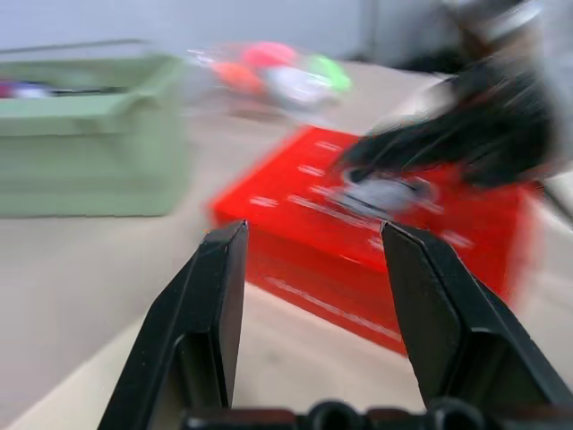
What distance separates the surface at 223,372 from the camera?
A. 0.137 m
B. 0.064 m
B
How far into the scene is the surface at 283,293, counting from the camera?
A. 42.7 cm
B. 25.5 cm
B
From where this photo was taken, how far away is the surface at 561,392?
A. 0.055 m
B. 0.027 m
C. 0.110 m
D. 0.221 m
A
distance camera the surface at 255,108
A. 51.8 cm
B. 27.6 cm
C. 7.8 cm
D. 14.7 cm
A
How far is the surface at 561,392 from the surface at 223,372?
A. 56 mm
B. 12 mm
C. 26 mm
A
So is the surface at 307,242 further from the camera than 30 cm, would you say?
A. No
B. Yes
A
